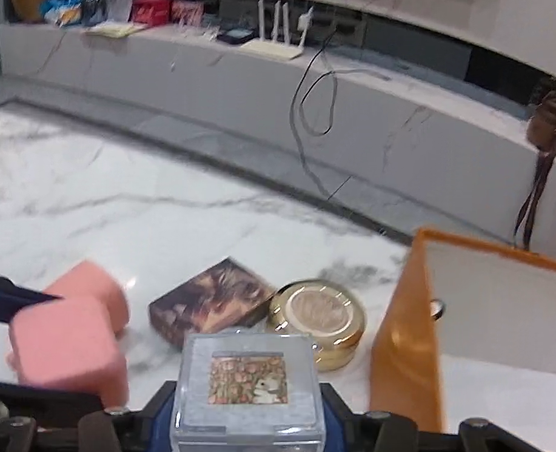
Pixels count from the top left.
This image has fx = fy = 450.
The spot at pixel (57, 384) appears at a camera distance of 13.4 cm.
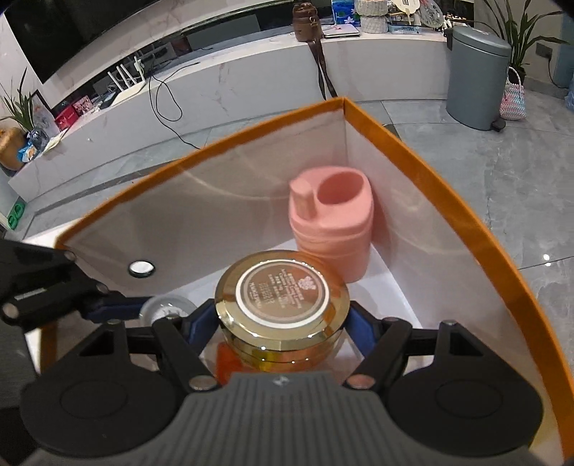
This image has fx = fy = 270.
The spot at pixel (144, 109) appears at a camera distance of 105.6 cm.
